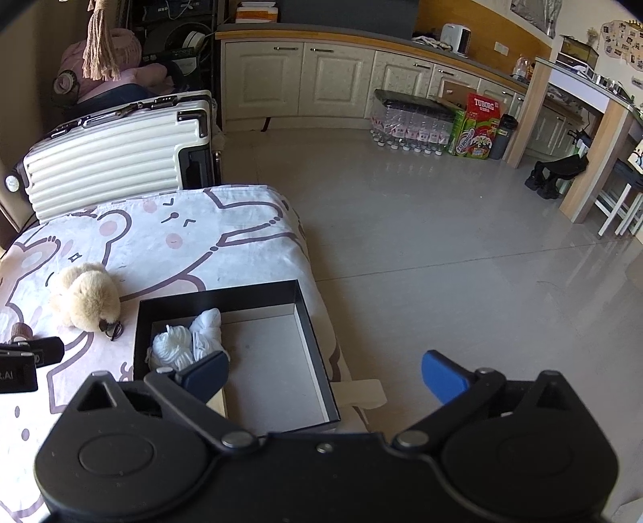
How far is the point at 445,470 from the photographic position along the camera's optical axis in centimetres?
4.5

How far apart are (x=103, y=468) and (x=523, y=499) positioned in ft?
0.254

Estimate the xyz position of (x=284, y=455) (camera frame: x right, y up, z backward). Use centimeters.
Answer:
(-0.8, -3.5, -5.1)

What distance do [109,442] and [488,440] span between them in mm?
81

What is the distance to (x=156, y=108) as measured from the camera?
408mm

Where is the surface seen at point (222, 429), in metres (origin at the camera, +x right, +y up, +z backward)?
(-0.023, -0.033, -0.058)

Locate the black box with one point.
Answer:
(306,324)

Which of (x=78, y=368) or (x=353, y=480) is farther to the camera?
(x=78, y=368)

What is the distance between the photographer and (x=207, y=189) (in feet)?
1.653

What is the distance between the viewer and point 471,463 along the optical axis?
0.044 metres

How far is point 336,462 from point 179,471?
0.030 metres

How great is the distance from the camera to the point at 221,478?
0.043m

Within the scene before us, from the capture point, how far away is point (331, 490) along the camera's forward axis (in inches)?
1.68

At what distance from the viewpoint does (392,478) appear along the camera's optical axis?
0.045 metres

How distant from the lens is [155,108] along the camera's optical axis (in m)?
0.409

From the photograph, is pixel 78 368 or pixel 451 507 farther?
pixel 78 368

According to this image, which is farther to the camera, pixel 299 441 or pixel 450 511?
pixel 299 441

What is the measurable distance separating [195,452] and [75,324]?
0.368 m
